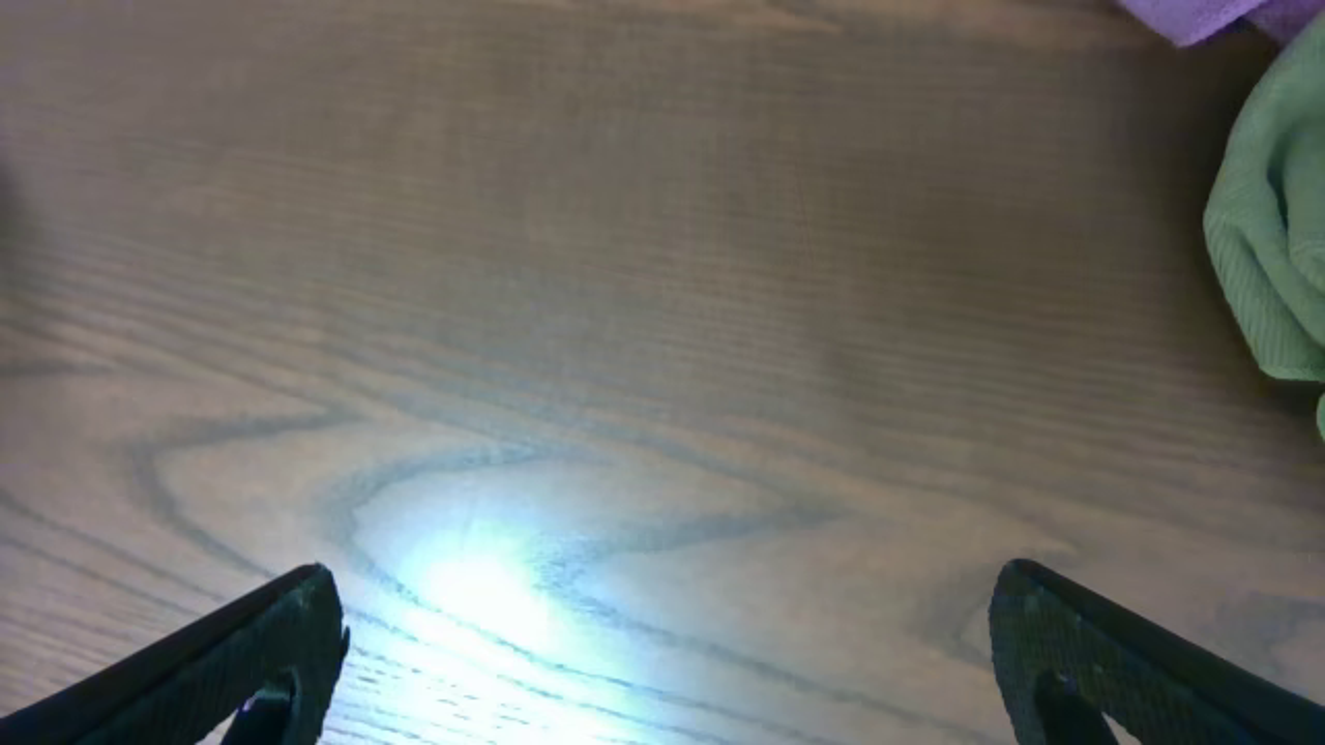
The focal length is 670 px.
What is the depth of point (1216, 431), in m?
0.228
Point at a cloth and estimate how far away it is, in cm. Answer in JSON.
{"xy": [1268, 195], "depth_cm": 21.1}
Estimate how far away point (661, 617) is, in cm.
24.9
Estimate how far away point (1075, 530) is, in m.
0.232
